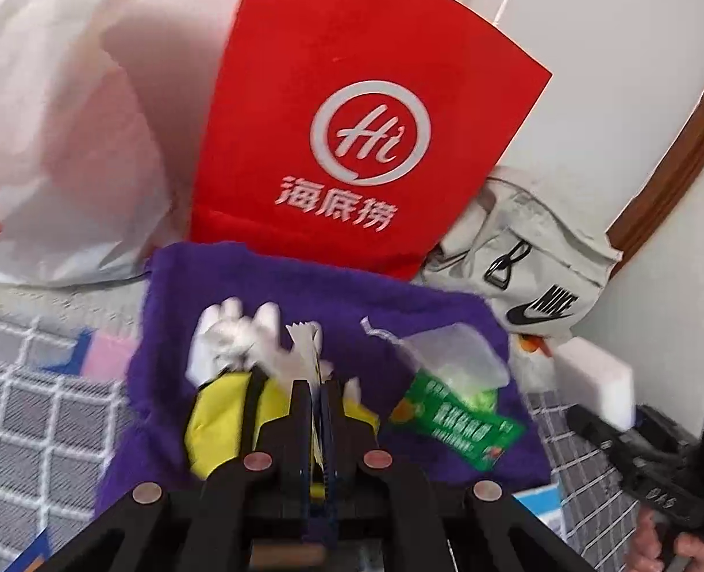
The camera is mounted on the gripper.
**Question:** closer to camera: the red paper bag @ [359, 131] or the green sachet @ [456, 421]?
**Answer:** the red paper bag

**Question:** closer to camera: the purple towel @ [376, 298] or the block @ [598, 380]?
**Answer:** the block

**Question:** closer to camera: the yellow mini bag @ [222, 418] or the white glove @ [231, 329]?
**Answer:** the yellow mini bag

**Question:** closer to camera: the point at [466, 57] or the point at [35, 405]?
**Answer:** the point at [35, 405]

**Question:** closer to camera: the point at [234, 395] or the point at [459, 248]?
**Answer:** the point at [234, 395]

